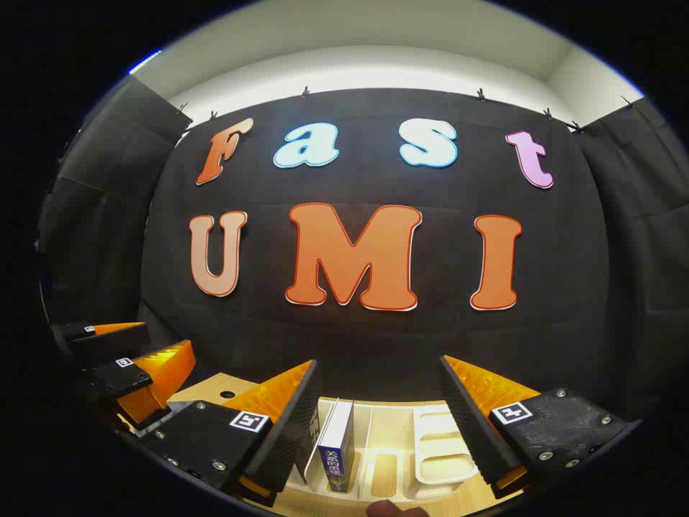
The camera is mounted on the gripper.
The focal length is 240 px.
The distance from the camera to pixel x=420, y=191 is 0.564 m.
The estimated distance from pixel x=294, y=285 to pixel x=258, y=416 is 0.550 m.
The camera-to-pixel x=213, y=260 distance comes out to 0.680 m.
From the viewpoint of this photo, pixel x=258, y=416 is 0.069 m away.
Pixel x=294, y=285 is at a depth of 0.610 m.
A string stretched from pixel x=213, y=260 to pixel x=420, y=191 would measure 0.683 m.
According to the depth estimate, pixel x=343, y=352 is 0.592 m from the camera.
